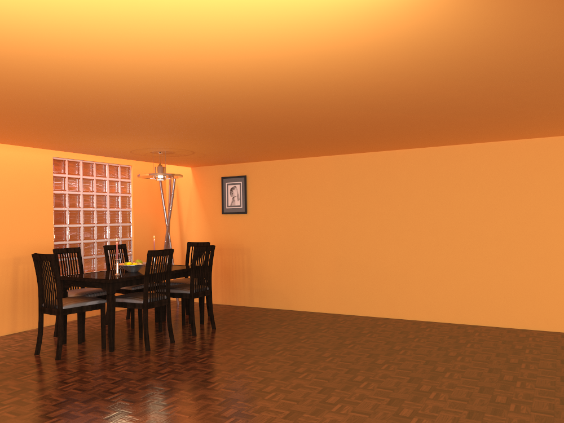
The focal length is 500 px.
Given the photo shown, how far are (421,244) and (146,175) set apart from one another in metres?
2.75

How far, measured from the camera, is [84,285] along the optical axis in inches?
163

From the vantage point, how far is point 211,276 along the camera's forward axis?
15.6 ft

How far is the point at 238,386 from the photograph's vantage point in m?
3.11

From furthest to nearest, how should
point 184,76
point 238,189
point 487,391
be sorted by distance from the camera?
point 238,189 → point 487,391 → point 184,76

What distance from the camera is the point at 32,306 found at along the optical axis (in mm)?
4911

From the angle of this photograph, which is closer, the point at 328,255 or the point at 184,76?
the point at 184,76

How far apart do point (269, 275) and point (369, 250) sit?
4.13ft

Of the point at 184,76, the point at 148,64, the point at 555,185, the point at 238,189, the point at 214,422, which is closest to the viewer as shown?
the point at 148,64

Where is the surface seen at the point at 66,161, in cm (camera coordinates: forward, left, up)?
(529, 228, 53)

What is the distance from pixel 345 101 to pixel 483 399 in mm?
1866

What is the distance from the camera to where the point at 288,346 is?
4.05 meters

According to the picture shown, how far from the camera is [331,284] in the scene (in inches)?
214

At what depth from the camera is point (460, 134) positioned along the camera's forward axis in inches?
165

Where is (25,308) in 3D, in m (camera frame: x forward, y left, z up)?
(4.84, 2.48, -0.94)

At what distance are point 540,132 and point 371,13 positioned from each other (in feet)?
10.2

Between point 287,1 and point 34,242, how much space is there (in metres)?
4.28

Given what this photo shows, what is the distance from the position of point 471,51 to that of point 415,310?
3.38m

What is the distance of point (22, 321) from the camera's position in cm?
481

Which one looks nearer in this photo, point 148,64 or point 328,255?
point 148,64

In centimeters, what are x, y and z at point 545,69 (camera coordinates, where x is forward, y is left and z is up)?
(234, -124, 67)

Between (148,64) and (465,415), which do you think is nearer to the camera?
(148,64)

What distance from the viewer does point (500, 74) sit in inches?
95.5
